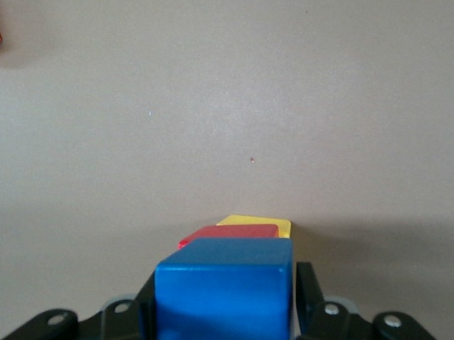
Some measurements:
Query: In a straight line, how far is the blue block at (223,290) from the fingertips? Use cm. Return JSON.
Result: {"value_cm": 4.9}
